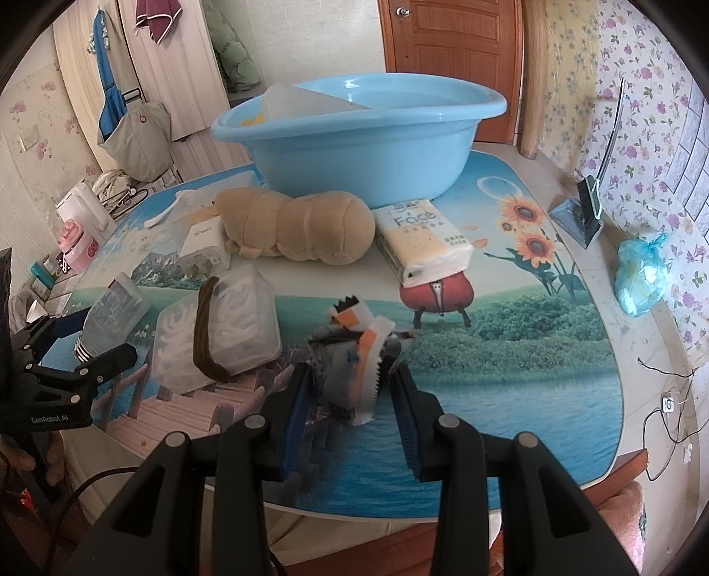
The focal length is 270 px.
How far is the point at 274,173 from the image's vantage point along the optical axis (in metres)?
0.173

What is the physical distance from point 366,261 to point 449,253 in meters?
0.055

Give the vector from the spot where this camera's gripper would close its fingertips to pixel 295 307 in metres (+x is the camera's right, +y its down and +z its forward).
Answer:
(-0.034, -0.032, 0.030)

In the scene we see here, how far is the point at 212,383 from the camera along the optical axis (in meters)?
0.134

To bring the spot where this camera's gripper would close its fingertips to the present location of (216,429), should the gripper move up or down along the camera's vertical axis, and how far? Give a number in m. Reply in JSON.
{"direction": "down", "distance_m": 0.031}

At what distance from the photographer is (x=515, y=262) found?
161 millimetres

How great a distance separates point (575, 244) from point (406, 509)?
123.9 centimetres

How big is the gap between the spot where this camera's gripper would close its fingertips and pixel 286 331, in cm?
4.7

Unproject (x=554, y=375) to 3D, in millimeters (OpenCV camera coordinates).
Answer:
(108, 40, 112)

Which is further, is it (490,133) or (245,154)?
(490,133)

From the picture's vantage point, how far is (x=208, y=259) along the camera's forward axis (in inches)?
6.93

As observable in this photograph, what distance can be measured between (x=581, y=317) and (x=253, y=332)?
0.192 meters

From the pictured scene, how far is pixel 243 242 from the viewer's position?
0.542 feet

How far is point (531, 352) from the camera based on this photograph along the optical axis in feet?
0.400

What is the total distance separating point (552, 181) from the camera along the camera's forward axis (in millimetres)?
1112

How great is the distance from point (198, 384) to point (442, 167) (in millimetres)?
204

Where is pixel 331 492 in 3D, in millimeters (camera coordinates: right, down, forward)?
(-9, 83, 96)

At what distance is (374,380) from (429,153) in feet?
0.452

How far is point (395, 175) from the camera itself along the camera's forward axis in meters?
0.159

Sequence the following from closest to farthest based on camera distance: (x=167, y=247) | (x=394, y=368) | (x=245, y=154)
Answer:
(x=394, y=368) < (x=167, y=247) < (x=245, y=154)

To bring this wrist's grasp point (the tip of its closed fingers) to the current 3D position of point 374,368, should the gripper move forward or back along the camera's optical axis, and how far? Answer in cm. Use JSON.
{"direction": "back", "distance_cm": 3.2}

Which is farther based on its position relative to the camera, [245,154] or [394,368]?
[245,154]

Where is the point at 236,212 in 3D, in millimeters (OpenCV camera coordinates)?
(-75, -56, 160)

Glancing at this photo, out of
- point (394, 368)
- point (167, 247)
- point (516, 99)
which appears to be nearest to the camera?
point (394, 368)

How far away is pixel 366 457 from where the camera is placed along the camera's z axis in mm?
105

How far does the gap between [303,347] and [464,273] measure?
10.7 centimetres

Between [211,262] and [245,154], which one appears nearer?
[211,262]
